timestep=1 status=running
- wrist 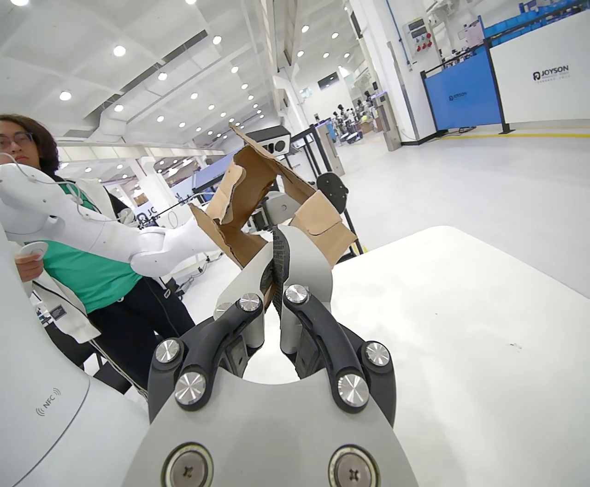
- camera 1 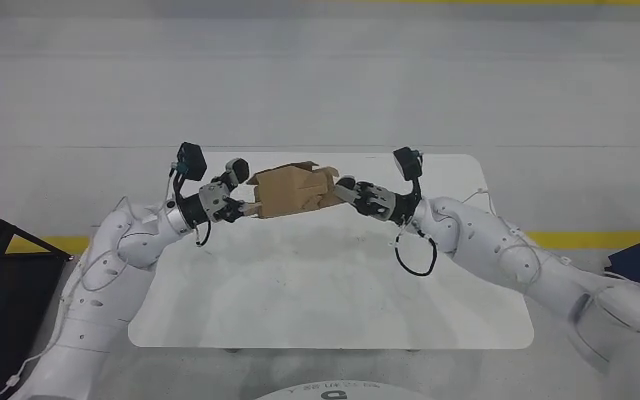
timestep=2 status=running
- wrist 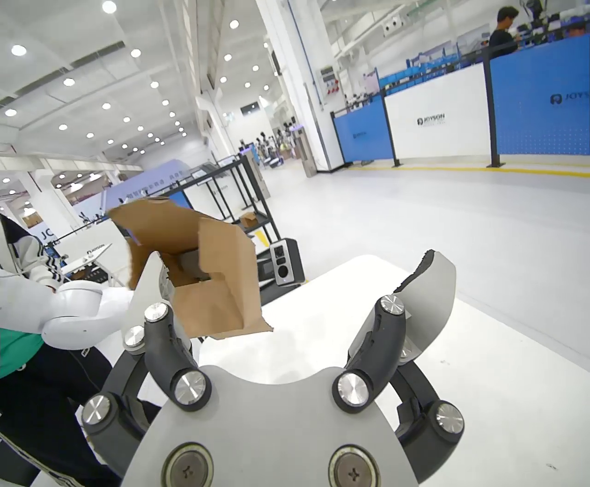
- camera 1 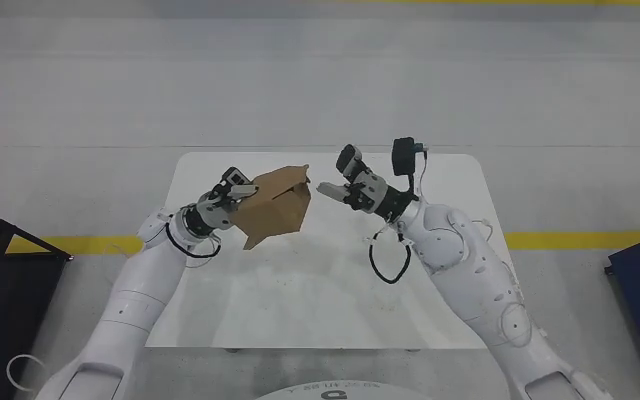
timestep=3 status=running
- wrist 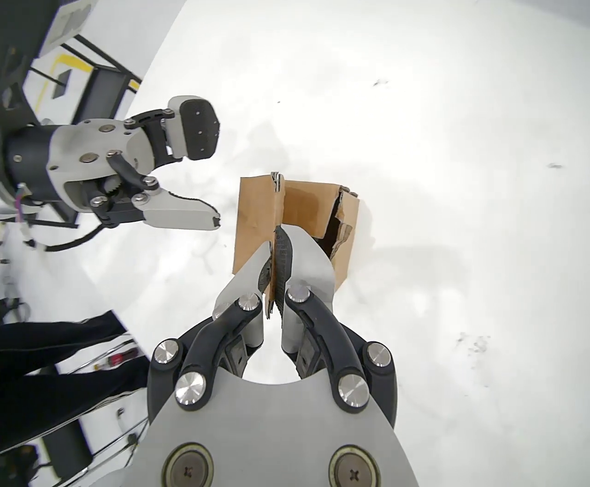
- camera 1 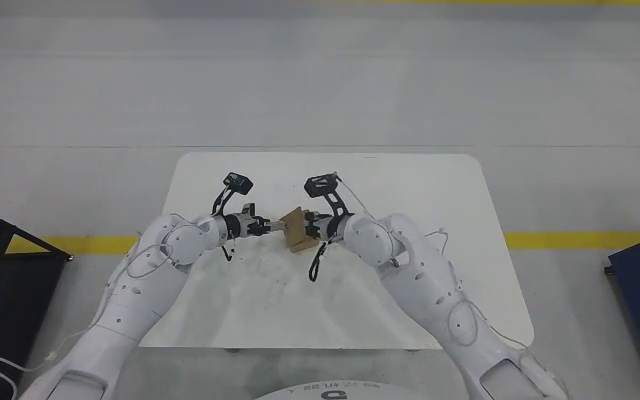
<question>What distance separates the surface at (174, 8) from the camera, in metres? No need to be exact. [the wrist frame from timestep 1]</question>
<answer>It's roughly 2.8 m from the lens.</answer>
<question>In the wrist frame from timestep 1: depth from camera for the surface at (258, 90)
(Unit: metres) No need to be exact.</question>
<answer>The depth is 5.8 m.</answer>
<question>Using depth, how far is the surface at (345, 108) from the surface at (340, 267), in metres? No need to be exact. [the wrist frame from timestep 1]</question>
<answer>I get 6.5 m.</answer>
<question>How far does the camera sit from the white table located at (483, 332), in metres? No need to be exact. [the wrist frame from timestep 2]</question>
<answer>Approximately 0.4 m.</answer>
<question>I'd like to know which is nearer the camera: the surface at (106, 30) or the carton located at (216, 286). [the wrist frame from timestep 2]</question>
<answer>It's the carton located at (216, 286).</answer>
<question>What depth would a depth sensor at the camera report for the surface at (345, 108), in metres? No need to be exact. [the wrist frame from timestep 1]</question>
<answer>I'd estimate 5.7 m.</answer>
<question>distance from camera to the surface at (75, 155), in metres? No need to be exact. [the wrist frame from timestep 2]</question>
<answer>5.2 m or so.</answer>
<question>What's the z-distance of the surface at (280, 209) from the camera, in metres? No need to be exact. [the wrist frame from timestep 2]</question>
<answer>The surface at (280, 209) sits about 3.9 m away.</answer>
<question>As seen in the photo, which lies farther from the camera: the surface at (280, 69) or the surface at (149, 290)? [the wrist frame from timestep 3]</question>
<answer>The surface at (149, 290) sits farther back.</answer>
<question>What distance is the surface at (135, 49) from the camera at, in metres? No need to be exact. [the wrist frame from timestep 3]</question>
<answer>I'd estimate 1.5 m.</answer>
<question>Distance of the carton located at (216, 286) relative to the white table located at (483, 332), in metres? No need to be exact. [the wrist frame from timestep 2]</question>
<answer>approx 0.5 m</answer>
